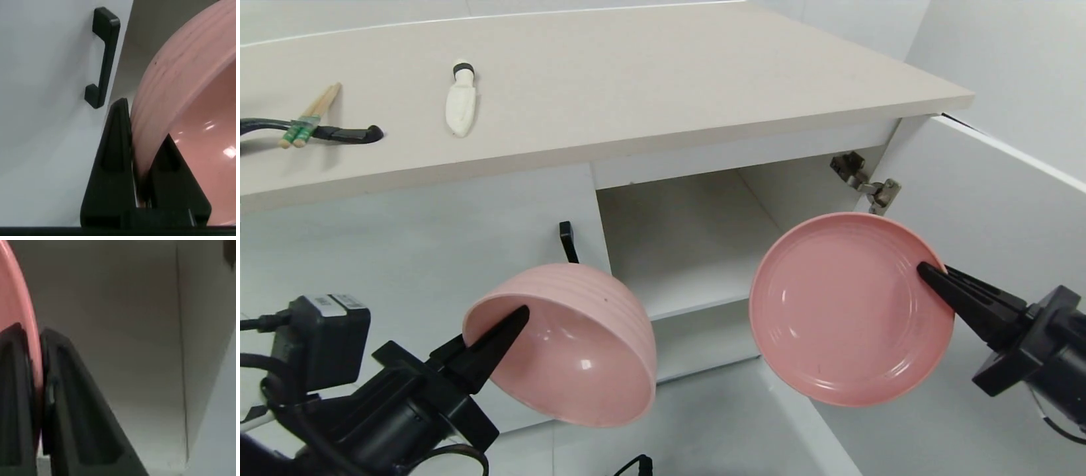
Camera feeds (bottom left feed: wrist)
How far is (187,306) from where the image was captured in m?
0.552

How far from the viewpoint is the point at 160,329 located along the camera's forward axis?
59.4 cm

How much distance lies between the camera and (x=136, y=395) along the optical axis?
20.17 inches

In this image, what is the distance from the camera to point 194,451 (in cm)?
43.5
